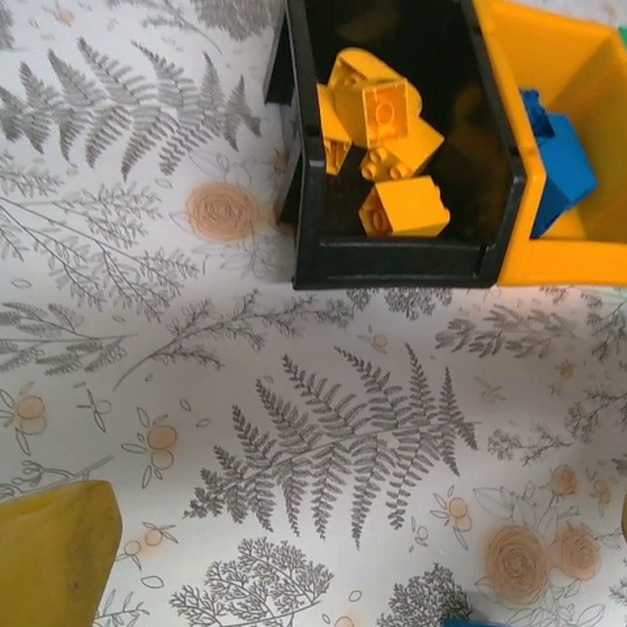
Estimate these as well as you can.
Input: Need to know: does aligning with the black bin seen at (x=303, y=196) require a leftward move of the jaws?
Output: yes
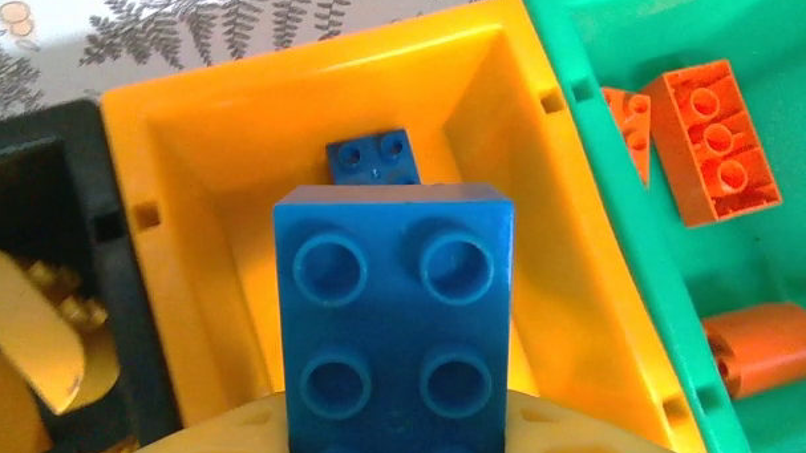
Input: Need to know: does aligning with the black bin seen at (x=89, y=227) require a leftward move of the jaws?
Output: yes
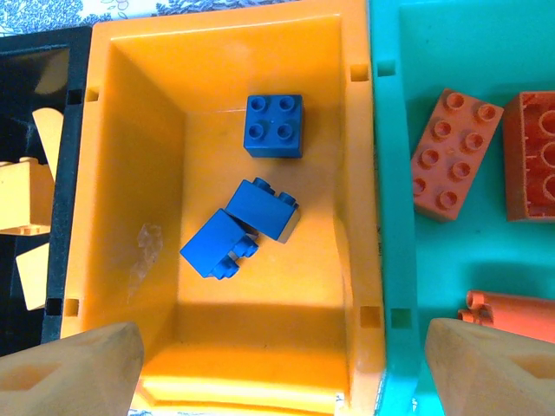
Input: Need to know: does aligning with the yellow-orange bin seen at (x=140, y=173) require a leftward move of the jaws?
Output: yes
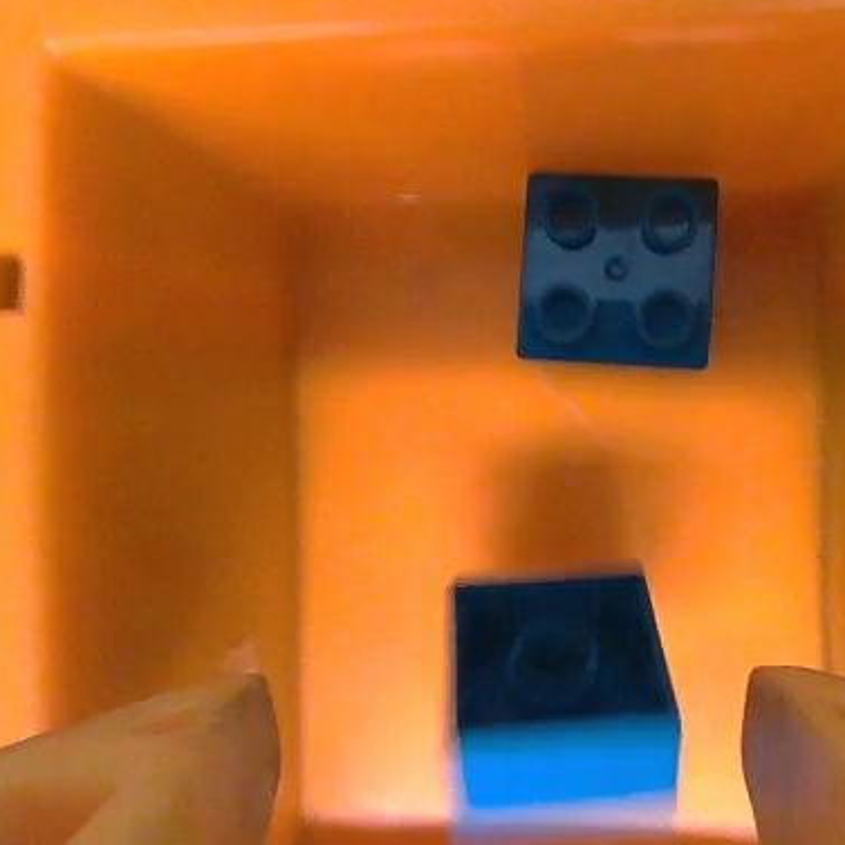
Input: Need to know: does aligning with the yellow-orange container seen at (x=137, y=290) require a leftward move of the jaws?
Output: yes
